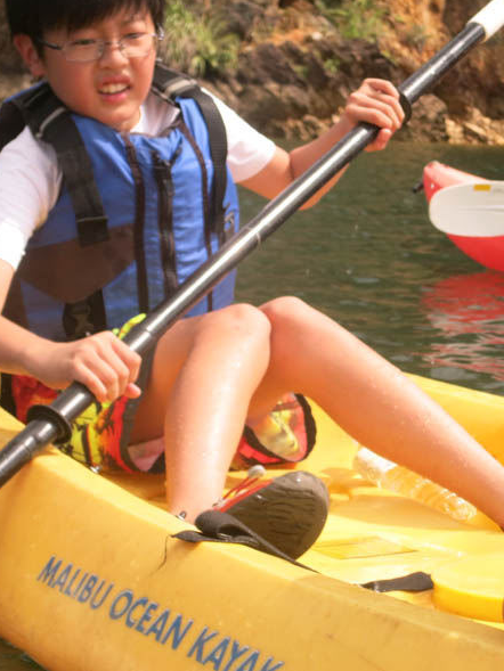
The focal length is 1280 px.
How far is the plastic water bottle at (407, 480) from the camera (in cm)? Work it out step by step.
Endpoints: (354, 458), (472, 519)
True size ~ 26.0 cm
Apparent size = sqrt((472 - 354)**2 + (519 - 458)**2) = 133 px
Depth = focal length * true size / apparent size = 1280 * 26.0 / 133 = 250.2 cm
